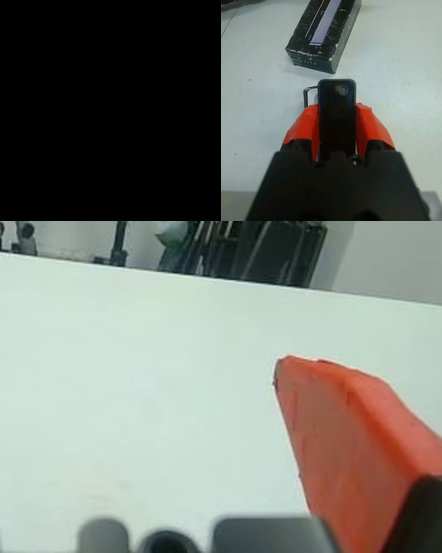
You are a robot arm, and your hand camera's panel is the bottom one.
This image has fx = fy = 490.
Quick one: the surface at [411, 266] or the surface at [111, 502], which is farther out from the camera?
surface at [411, 266]
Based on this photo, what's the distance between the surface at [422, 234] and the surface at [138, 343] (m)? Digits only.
2.90
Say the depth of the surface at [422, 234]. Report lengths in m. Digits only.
2.97
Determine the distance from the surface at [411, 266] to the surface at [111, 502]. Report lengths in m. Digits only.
3.09
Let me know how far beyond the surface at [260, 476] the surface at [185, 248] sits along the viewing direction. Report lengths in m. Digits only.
2.70
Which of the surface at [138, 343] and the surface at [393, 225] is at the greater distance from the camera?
surface at [393, 225]
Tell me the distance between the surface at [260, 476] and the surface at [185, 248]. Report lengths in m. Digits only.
2.84
